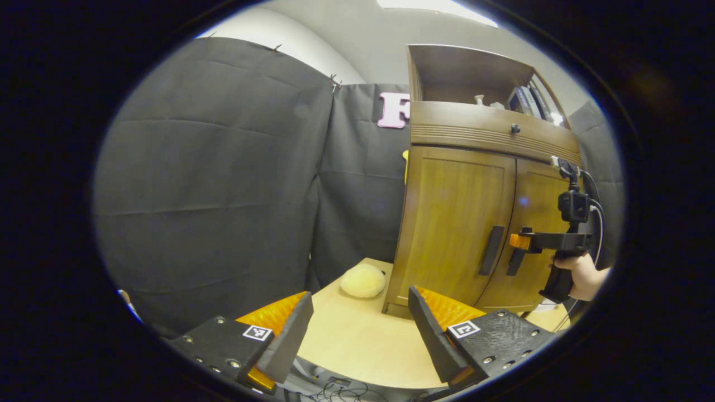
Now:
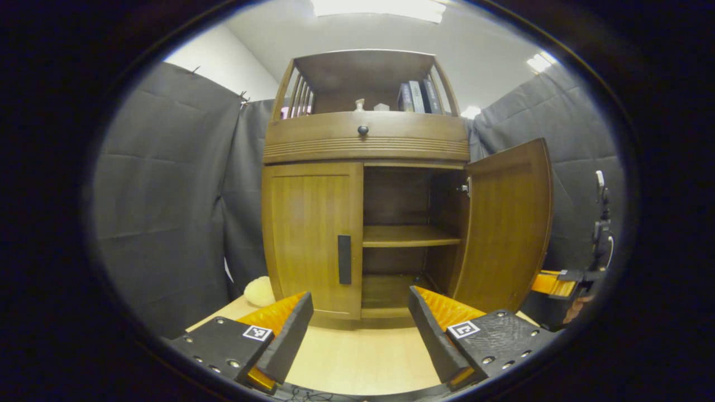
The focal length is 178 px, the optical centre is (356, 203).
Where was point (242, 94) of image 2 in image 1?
[332, 76]
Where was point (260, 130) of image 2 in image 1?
[360, 113]
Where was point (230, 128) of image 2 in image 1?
[326, 107]
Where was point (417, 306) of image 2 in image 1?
on the gripper
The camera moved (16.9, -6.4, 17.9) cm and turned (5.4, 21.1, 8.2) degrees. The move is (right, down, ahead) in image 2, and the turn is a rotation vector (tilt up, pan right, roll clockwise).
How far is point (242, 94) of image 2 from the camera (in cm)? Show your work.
Same point in image 1: (332, 76)
Lens distortion: too large to triangulate
Estimated depth ≈ 117.9 cm
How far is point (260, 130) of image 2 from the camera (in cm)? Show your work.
Same point in image 1: (360, 113)
Lens distortion: too large to triangulate
Estimated depth ≈ 113.0 cm
